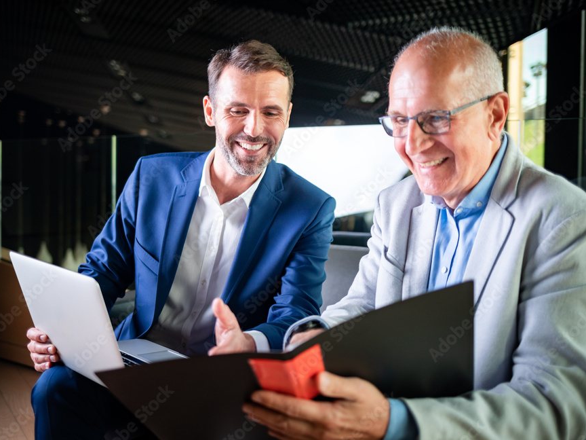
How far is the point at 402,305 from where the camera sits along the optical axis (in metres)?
0.82

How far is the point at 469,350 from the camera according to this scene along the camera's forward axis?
36.4 inches

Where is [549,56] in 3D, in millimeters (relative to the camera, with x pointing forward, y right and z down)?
(4083, 2191, -1394)

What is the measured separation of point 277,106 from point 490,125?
2.74ft

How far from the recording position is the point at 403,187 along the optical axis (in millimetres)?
1491

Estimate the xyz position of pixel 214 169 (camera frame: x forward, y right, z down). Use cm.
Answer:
(194, -33, -21)

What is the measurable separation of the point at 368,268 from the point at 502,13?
394cm

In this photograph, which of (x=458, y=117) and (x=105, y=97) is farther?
(x=105, y=97)

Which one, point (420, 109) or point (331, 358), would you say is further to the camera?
point (420, 109)

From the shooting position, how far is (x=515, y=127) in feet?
7.97

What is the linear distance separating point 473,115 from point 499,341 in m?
0.54

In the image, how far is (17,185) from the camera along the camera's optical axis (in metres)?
4.17

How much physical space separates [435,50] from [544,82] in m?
3.46

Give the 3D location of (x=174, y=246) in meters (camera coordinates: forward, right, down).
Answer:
(1.77, -0.45, 0.10)

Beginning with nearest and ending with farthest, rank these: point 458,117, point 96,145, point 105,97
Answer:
point 458,117, point 96,145, point 105,97

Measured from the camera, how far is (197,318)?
1.79 metres

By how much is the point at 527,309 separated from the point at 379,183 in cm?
153

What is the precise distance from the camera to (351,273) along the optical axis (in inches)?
90.2

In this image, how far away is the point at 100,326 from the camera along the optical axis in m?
1.13

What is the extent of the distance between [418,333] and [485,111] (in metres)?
0.63

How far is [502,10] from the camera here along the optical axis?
4402 mm

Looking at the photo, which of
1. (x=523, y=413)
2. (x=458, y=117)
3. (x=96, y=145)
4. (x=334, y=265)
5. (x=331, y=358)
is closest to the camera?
(x=331, y=358)

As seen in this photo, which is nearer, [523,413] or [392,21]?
[523,413]
